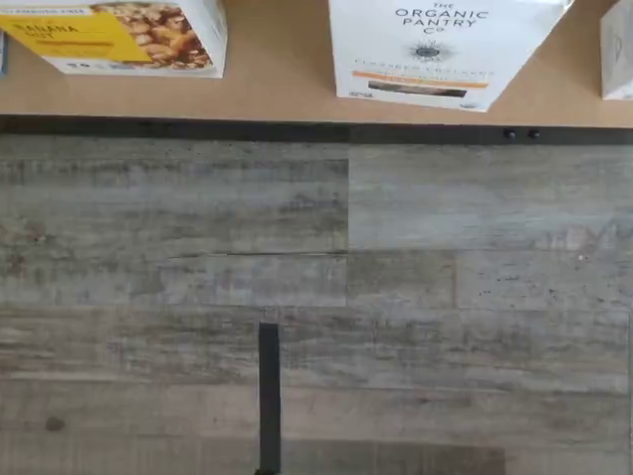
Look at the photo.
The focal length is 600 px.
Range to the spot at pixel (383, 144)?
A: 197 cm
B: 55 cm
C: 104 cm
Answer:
B
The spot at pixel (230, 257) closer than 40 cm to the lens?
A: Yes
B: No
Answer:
B
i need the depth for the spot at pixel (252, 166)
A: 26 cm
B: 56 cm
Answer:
B
